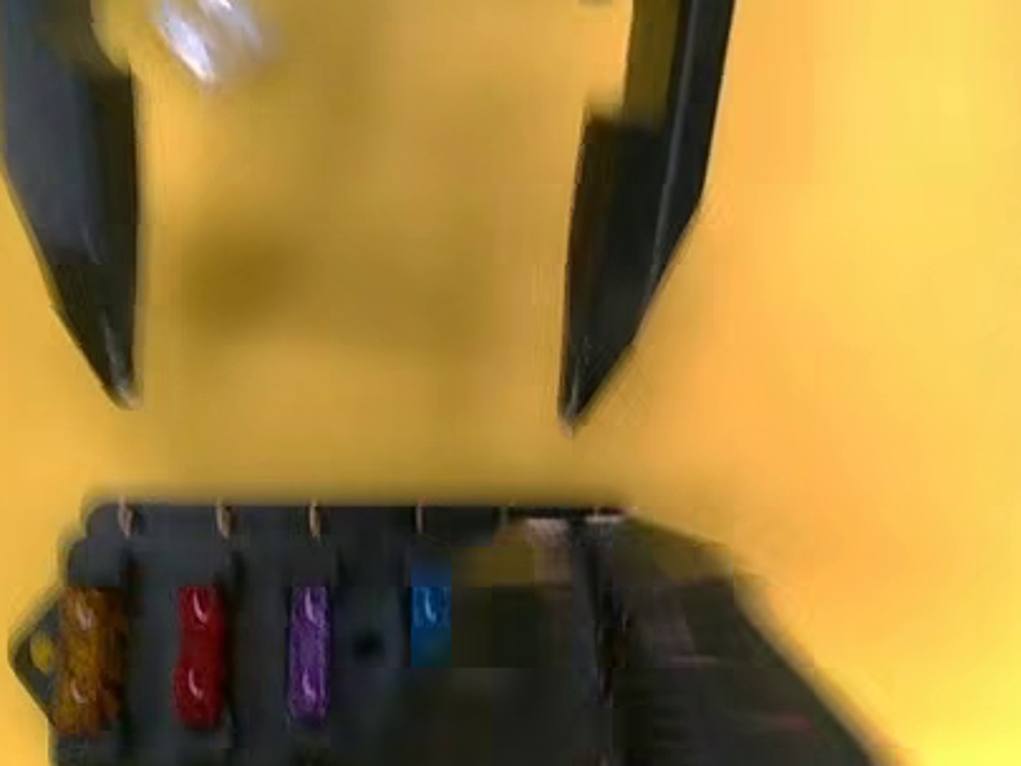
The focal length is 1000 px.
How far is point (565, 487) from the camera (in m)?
0.183
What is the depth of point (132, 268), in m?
0.151
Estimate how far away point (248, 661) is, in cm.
14.9
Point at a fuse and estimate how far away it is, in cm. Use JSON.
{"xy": [308, 603], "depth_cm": 14.9}
